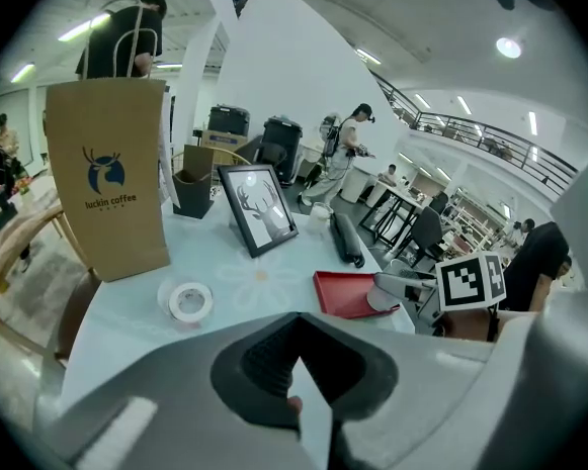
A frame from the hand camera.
**Question:** Does the camera see the surface at <320, 241> from a shorter distance than the cup at <381, 297>? Write 1 for yes and 0 for no.
**Answer:** 0

**Question:** How far do you reckon the tray at <340, 293> is from the surface at <426, 183>?
**Answer:** My estimate is 5.29 m.

**Question:** Of the two, the surface at <366, 204> and the tray at <340, 293>, which one is farther back?
**Answer:** The surface at <366, 204>, it's more distant.

